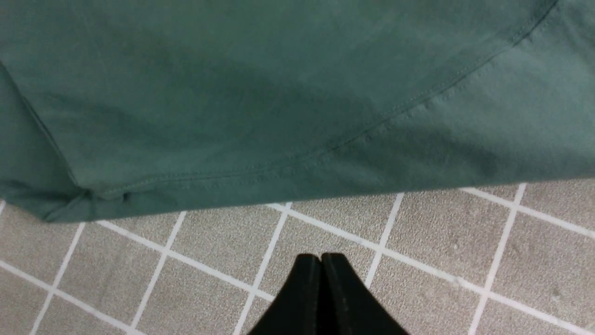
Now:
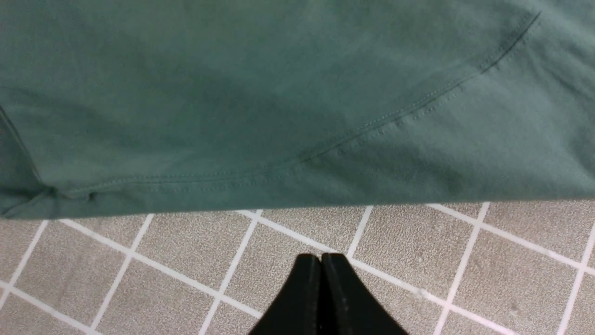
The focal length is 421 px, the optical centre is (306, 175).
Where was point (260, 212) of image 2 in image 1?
[290, 205]
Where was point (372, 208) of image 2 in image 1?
[403, 196]
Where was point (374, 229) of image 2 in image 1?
[406, 217]
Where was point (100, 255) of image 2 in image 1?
[137, 254]
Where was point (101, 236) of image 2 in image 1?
[137, 236]
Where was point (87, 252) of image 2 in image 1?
[124, 252]
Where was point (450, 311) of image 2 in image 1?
[488, 299]
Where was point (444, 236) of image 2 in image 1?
[480, 221]
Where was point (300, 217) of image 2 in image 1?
[330, 207]
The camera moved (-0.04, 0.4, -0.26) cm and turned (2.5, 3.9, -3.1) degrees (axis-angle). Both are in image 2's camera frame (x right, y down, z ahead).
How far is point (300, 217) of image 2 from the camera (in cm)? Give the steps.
Match in image 1: (330, 207)
Lens distortion: small
Without the rotation = (330, 207) rotated by (-2.5, -3.9, 3.1) degrees = (299, 226)
Parallax in y = 226 - 217 = 9 px, too small to triangulate
Estimated depth ~ 20.5 cm
